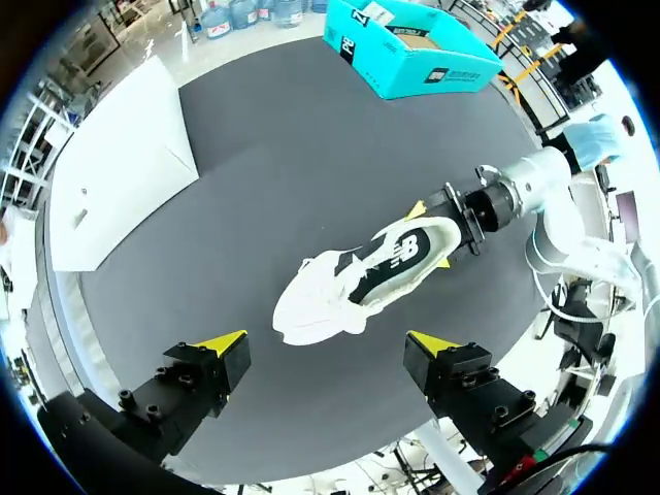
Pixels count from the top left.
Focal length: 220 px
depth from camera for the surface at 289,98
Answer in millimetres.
351 millimetres
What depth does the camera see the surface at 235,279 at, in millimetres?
328 millimetres
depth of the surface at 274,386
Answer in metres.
0.324 metres
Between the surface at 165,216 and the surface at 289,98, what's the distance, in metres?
0.330 metres
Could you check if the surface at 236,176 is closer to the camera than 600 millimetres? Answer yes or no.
Yes
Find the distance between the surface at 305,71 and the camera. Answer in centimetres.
35.8 centimetres
